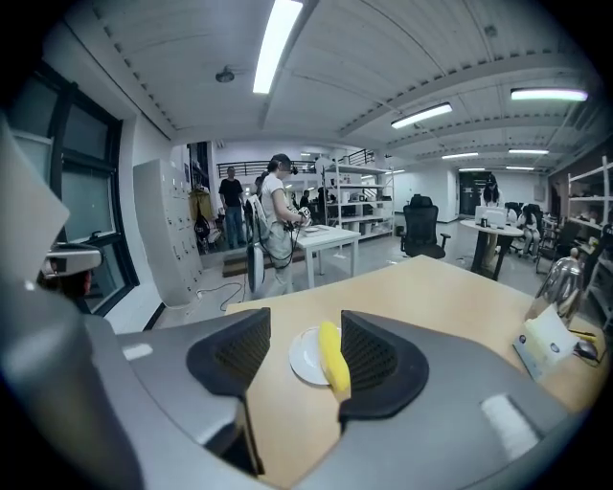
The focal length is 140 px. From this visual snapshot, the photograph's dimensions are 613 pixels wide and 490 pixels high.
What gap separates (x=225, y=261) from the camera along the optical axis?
2649mm

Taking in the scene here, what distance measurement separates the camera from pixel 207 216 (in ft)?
9.421

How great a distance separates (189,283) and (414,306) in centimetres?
235.6

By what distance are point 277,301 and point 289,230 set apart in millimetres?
831

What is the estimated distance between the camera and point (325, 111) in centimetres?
223.9

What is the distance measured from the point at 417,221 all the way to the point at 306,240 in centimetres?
169.4

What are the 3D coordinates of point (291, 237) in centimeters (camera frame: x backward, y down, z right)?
(-129.5, -1.7, -15.1)

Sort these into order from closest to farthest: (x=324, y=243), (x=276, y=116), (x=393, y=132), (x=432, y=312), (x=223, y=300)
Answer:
(x=432, y=312)
(x=324, y=243)
(x=223, y=300)
(x=276, y=116)
(x=393, y=132)

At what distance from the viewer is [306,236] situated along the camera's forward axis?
4.478 ft

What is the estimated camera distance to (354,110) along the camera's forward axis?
217.3cm

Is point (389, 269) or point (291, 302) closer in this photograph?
point (291, 302)

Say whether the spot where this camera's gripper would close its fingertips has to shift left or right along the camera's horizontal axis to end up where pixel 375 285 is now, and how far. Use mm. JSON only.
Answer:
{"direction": "right", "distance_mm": 272}

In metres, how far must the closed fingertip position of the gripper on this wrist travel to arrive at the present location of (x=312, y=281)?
1.157

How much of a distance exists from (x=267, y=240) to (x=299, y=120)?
2.822 meters

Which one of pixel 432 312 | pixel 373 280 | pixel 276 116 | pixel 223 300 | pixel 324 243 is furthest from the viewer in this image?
pixel 276 116

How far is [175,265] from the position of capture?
1.381m

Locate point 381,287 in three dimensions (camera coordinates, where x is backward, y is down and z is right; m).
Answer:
(-0.507, 0.185, 0.282)

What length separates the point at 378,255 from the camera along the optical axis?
9.044ft

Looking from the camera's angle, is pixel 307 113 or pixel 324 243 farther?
pixel 307 113

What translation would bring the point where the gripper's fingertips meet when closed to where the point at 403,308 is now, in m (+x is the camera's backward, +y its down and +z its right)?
(-0.274, 0.164, 0.306)

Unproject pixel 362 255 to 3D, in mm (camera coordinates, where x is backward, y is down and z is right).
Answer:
(-2823, 313, 1099)

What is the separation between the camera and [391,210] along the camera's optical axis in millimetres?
3679

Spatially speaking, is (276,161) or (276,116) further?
(276,116)

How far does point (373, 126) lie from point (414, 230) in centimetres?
272.7

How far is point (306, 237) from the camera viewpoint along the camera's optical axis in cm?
134.4

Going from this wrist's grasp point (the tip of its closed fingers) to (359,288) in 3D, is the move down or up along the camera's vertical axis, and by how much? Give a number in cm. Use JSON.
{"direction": "down", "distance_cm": 13.5}

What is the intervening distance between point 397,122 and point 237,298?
12.617ft
